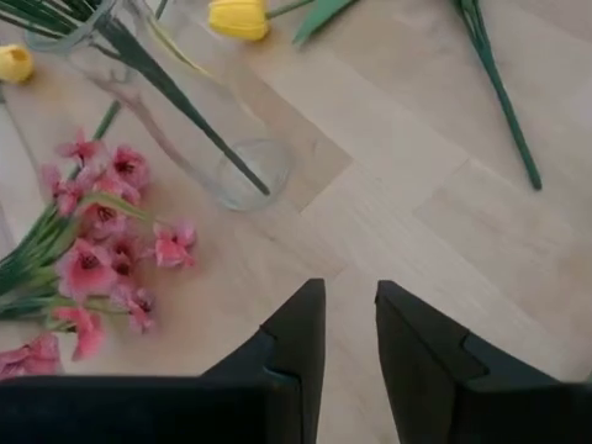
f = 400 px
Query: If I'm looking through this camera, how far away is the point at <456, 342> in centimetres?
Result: 7 centimeters
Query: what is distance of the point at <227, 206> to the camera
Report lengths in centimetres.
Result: 27 centimeters
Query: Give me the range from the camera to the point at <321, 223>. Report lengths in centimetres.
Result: 24 centimeters
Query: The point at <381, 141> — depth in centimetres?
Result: 25 centimeters
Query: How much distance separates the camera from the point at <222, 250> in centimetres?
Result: 26 centimeters
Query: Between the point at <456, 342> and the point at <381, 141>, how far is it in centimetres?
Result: 19 centimeters
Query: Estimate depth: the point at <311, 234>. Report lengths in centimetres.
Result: 24 centimeters
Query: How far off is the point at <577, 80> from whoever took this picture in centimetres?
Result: 22 centimeters
